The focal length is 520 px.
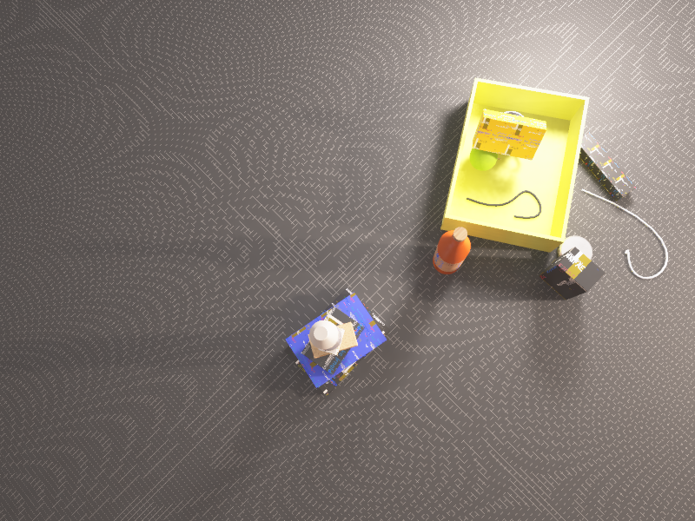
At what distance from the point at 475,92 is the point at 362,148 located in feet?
1.153

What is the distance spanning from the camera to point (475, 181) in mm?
1471

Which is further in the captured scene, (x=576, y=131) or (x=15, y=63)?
(x=15, y=63)

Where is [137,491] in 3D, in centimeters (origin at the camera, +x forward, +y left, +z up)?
(138.3, 55.6, -61.1)

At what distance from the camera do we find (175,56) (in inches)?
64.49

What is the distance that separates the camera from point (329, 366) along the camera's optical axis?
132.6 centimetres

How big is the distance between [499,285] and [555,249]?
18.3 centimetres

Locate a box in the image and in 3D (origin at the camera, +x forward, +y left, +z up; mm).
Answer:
(508,135), at (1332, -411, 320)

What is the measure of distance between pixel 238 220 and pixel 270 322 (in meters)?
0.312

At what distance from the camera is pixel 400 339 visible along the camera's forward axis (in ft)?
4.606

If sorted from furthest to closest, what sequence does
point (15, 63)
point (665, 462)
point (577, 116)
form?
point (15, 63), point (577, 116), point (665, 462)

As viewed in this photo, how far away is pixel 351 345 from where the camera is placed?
1.297 meters

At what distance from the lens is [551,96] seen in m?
1.392

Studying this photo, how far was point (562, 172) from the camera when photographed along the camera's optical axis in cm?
144.0

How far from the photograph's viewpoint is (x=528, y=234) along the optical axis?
1310mm

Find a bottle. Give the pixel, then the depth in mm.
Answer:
(452, 251), 1218 mm

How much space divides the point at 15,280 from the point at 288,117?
93.7 cm

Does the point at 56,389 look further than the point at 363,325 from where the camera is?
Yes

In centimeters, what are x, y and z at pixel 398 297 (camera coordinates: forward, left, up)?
(142.7, -13.9, -10.1)
